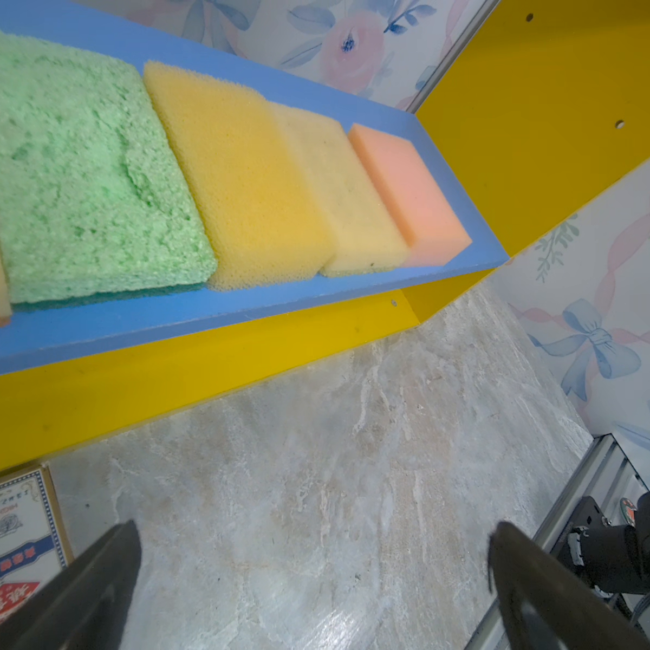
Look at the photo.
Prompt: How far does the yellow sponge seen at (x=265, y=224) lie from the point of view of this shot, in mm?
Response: 169 mm

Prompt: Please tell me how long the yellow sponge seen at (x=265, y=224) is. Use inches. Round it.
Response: 4 in

